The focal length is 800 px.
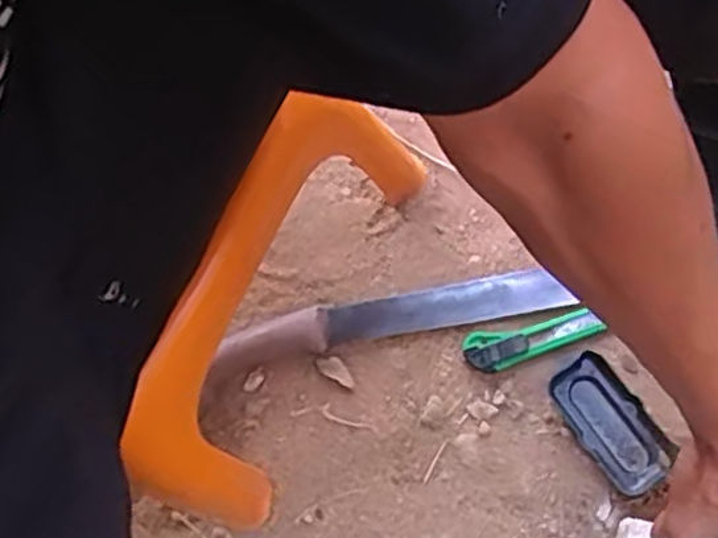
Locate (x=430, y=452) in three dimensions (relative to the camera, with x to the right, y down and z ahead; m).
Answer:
(0.058, 0.142, 0.614)

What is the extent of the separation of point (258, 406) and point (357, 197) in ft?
0.624

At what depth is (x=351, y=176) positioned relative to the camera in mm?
702

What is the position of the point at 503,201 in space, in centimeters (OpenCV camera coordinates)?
(5.3, -2.4, 28.6)

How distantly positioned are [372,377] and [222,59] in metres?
0.395

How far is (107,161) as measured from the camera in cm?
32.3

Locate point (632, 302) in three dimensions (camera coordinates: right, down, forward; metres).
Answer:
(0.109, 0.013, 0.303)

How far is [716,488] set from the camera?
0.387 metres

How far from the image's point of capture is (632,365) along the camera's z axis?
590 millimetres

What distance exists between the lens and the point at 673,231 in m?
0.275

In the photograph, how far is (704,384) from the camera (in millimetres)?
335

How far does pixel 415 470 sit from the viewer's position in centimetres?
61.4

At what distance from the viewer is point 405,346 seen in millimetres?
644

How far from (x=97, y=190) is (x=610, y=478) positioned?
41.0 centimetres

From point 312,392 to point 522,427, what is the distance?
0.546 feet

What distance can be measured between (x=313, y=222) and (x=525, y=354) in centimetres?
21.5

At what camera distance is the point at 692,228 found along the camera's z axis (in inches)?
11.09

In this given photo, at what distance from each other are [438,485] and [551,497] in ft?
0.282
